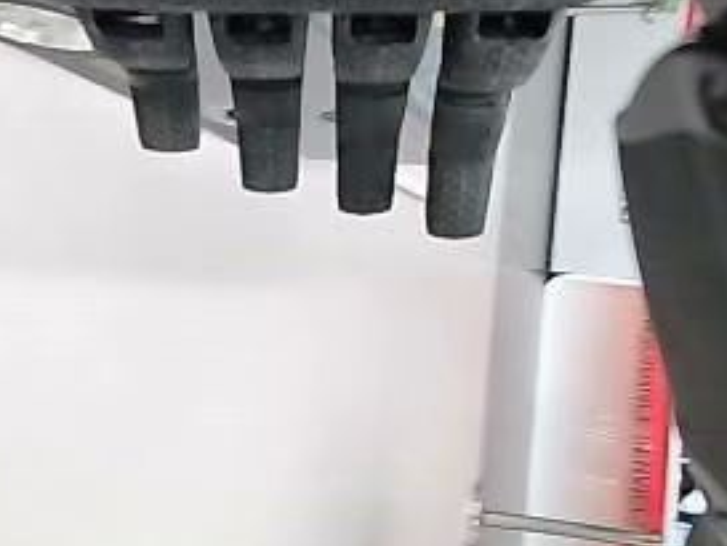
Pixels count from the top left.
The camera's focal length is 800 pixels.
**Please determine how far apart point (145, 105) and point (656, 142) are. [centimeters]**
Just about 8.8 cm.

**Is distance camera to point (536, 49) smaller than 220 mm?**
yes

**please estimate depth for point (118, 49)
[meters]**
It's roughly 0.113 m from the lens.

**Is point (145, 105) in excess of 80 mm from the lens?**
yes

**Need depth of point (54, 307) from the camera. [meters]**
0.971 m from the camera.

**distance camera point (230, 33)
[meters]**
Its depth is about 0.111 m.

